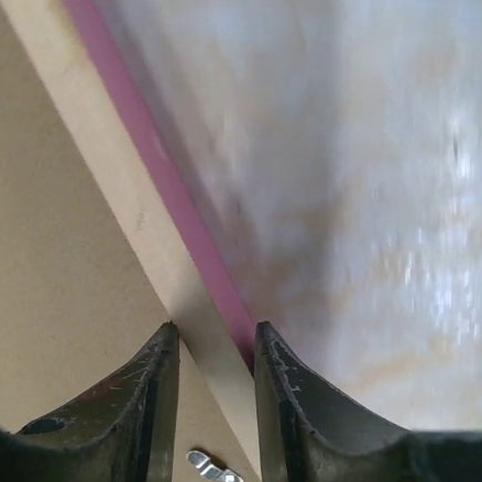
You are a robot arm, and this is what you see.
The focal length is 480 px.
lateral offset of the small metal clip at column 199, row 459 from the gripper fingers (cm)? Tell me briefly.
Roughly 0.8 centimeters left.

lateral offset of the pink bar at column 179, row 198 from the gripper fingers (cm)? Tell me briefly.
Roughly 1.1 centimeters left.

What is the remaining forward travel for the fingers to reach the pink bar at column 179, row 198 (cm)? Tell me briefly.
About 2.6 centimeters.

